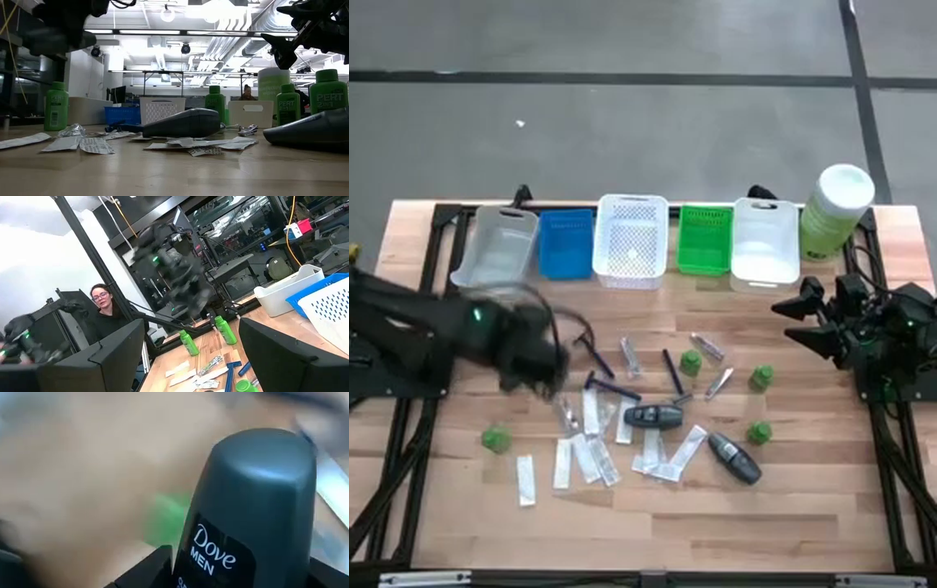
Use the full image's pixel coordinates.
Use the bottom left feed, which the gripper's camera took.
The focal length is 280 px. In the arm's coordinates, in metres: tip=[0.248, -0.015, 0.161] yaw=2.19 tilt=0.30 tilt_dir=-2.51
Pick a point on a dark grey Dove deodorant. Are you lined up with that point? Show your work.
Dark grey Dove deodorant: at (247, 542)
Spot straight below the gripper: (225, 561)
Offset right in the picture ≈ 0.001 m
Offset up in the picture ≈ 0.014 m
Picture right, in the arm's axes = (cos(yaw), sin(yaw)) = (cos(2.19), sin(2.19)) = (-0.580, 0.814)
Picture up, in the arm's axes = (-sin(yaw), cos(yaw)) = (-0.814, -0.580)
Move = offset right × picture right + offset up × picture up = 0.001 × (-0.580, 0.814) + 0.014 × (-0.814, -0.580) = (-0.012, -0.007) m
Goal = tip + move = (0.248, -0.015) + (-0.012, -0.007) = (0.236, -0.022) m
Distance to move = √((-0.012)² + (-0.007)²) = 0.014 m
Lined up (within 0.02 m)? 0.014 < 0.02, so yes
